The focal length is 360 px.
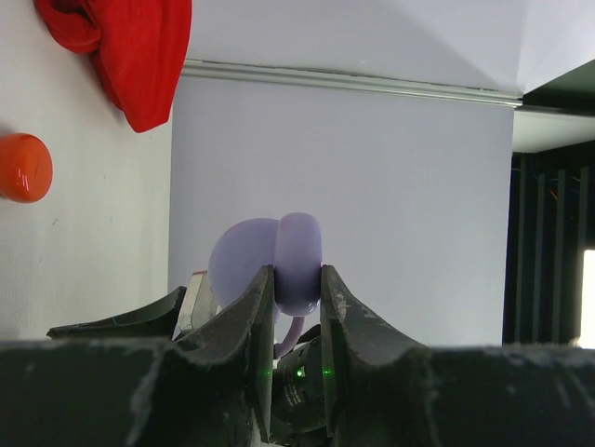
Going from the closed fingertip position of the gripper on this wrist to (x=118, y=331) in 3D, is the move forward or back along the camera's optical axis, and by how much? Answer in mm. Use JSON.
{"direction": "forward", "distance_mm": 122}

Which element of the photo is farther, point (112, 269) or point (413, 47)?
point (413, 47)

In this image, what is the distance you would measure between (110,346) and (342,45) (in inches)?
33.90

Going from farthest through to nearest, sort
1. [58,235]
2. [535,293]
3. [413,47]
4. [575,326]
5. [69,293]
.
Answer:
[535,293] → [575,326] → [413,47] → [69,293] → [58,235]

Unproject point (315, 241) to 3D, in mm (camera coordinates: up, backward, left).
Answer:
(-8, -147, -5)

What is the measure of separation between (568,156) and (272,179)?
77.48 inches

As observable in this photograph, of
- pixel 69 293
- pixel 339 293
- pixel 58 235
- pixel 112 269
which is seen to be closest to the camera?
pixel 339 293

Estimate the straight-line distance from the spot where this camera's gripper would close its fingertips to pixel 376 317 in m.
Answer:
0.06

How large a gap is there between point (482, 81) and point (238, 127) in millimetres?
649

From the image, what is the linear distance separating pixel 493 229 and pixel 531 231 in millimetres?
1465

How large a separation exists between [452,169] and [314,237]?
96.1 centimetres

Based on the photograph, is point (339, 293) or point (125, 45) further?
point (125, 45)

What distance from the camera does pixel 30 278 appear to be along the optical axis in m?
0.28

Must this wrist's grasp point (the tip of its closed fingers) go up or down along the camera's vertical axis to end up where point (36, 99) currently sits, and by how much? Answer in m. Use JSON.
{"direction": "up", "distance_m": 0.118}

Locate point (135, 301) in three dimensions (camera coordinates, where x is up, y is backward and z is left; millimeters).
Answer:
(-125, -573, 267)

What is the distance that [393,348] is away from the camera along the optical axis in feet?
0.23

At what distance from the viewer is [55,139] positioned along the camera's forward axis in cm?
31.5

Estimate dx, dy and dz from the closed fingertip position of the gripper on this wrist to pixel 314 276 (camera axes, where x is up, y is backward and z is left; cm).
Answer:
(-0.1, 0.9, -0.7)

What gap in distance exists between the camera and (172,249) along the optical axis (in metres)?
0.88

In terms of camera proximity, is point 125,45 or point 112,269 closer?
point 125,45

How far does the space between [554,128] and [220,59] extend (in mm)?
1588

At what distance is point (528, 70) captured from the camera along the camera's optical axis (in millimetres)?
878

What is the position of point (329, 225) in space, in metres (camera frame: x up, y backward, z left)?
(-0.008, -0.945, -0.068)

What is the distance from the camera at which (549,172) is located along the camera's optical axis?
2178mm

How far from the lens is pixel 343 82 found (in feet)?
3.04

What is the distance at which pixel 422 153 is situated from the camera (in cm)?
98.7

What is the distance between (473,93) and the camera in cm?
98.8
